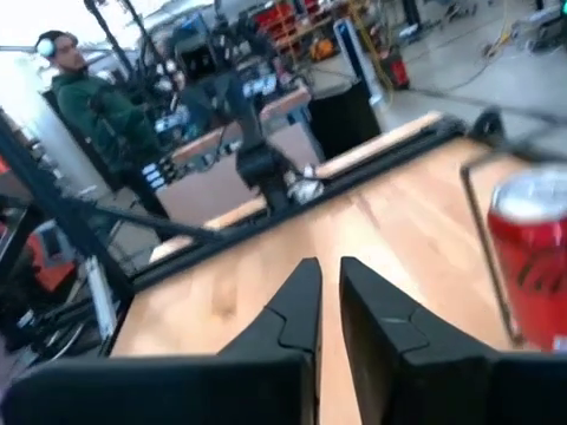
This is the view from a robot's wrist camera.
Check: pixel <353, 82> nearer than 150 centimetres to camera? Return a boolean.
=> false
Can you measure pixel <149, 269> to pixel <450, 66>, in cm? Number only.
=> 422.6
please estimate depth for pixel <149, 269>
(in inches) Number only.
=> 31.8
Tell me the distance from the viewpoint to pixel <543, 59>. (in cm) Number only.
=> 311.8
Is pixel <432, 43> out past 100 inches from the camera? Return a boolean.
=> true
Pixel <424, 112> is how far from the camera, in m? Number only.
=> 3.291
